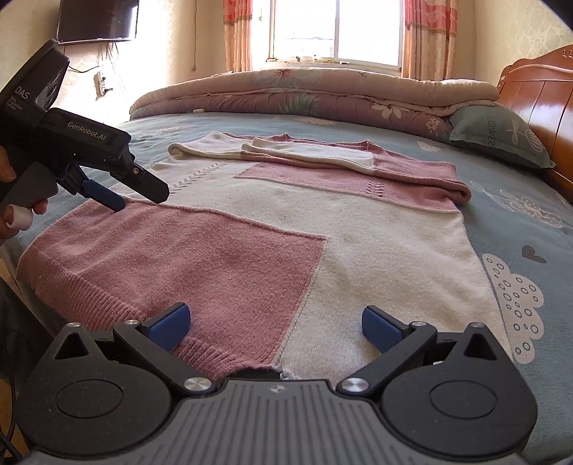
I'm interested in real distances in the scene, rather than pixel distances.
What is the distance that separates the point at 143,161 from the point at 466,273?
498 millimetres

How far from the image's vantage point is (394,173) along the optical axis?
1.074 ft

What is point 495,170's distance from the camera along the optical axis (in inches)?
21.01

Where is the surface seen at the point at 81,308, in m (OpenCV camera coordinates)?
(-0.139, 0.045, 0.148)

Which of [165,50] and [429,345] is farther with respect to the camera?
[165,50]

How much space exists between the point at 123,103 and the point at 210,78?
109.3 cm

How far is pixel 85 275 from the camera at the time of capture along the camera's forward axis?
166 millimetres

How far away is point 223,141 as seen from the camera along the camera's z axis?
19.61 inches

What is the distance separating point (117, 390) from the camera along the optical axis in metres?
0.05

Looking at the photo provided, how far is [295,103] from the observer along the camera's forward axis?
3.148 feet

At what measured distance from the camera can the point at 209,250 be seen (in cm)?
20.1

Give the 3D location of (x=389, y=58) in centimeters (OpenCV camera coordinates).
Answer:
(106.4, -178.3, 191.4)

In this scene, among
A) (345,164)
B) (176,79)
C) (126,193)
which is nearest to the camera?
(126,193)

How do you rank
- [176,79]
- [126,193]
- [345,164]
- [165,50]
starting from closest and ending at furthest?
[126,193]
[345,164]
[165,50]
[176,79]

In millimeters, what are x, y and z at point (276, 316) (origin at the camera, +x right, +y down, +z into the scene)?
(-1, 41, 151)

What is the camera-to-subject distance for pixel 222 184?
1.010 feet

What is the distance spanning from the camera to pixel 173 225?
23.1 centimetres

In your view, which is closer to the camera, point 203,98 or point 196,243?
point 196,243

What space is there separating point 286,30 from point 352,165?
9.013 feet

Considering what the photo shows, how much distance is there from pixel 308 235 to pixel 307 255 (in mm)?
27

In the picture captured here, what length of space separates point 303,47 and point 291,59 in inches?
7.28

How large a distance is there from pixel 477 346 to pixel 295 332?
0.307 ft

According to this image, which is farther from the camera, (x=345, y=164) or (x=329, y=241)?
(x=345, y=164)
